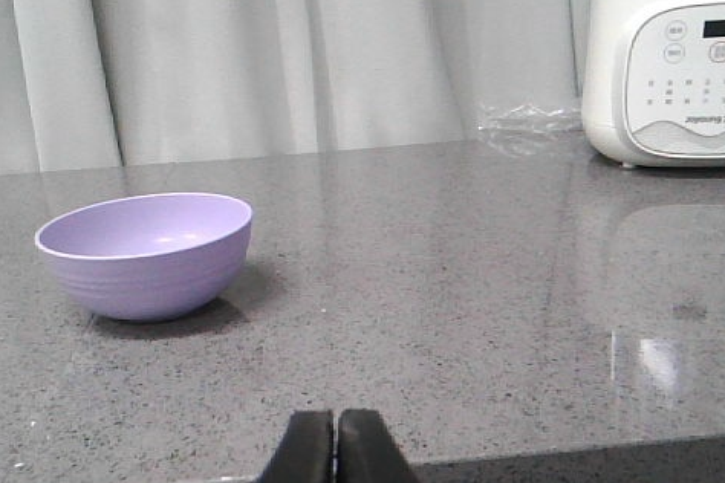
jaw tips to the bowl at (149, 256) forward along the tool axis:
29.7 cm
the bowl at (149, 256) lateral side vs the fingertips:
left
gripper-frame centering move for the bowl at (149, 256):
left by 10.0 cm; down by 6.9 cm
